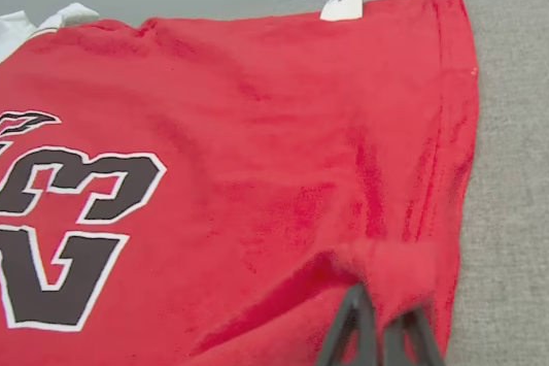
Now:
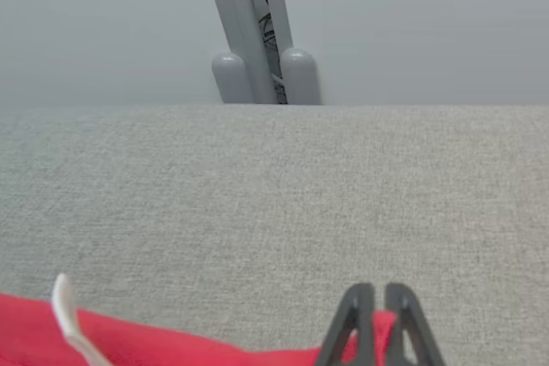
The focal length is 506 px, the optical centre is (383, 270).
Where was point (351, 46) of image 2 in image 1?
out of view
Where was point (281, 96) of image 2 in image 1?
hidden
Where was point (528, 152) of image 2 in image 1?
out of view
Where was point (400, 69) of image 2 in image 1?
hidden
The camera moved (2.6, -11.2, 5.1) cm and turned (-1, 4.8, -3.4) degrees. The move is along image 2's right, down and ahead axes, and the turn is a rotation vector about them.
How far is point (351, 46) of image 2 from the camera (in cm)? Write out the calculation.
In image 1: out of view, so can't triangulate
Depth by eye ≈ 55.0 cm
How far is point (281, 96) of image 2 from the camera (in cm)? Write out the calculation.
In image 1: hidden, so can't triangulate
Depth by eye ≈ 62.0 cm
